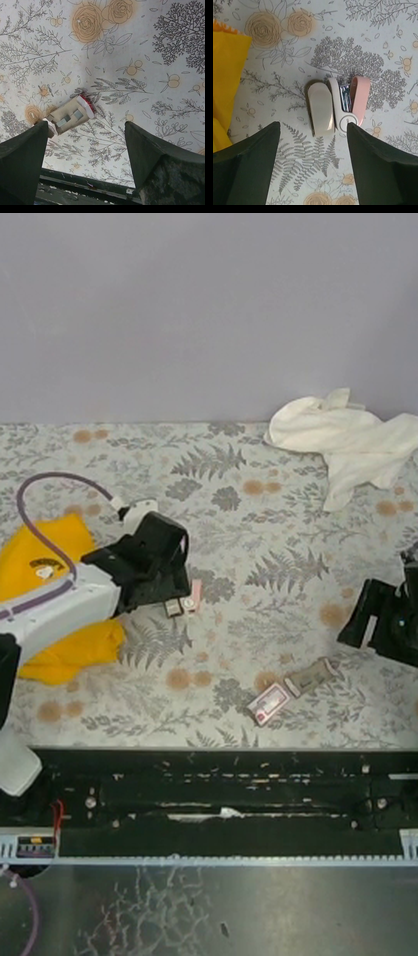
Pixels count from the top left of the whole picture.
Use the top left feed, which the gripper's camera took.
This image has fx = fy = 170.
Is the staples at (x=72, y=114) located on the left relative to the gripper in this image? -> Yes
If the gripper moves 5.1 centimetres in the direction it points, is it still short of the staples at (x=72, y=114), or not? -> Yes
